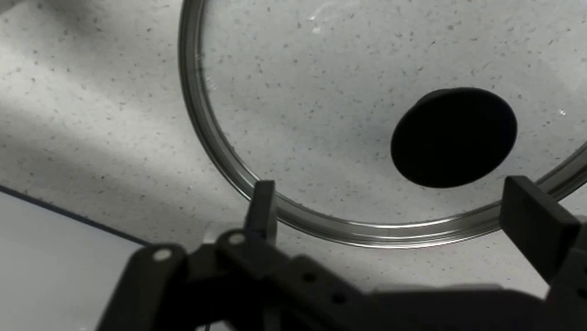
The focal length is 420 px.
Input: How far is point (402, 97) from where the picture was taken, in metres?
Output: about 0.255 metres
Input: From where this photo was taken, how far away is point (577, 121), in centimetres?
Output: about 26.4 centimetres
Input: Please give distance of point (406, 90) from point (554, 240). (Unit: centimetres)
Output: about 14.6 centimetres
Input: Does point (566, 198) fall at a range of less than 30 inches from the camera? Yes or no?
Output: yes
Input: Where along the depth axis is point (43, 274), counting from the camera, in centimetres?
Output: about 29.2 centimetres
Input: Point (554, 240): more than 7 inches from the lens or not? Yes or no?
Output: no
